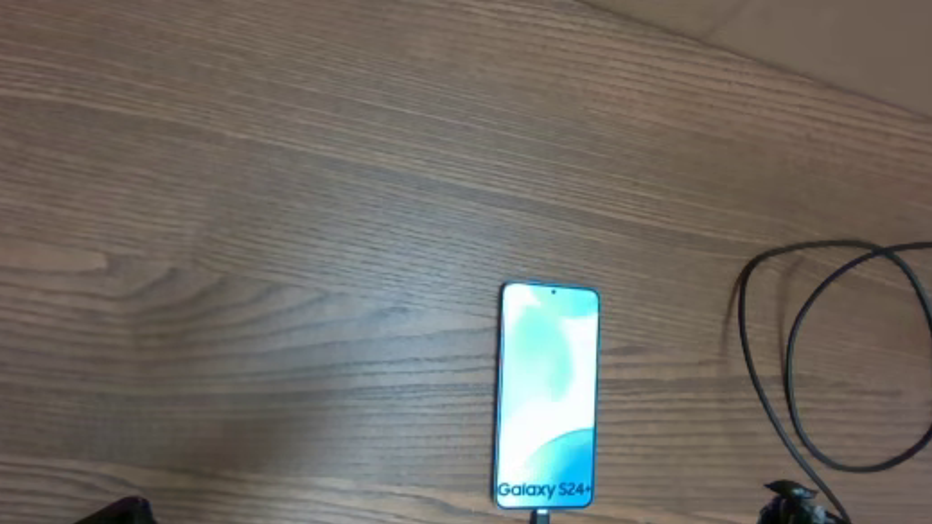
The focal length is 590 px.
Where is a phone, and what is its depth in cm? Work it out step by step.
Position in the image: (550, 313)
Endpoints: (543, 506), (551, 285)
Apparent size = sqrt((551 - 543)^2 + (506 - 285)^2) = 221 px
True size: about 15.5 cm
Depth = focal length * true size / apparent size = 590 * 15.5 / 221 = 41.4 cm
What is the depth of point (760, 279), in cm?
47.7
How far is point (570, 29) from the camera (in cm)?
44.3
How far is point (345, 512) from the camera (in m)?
0.379
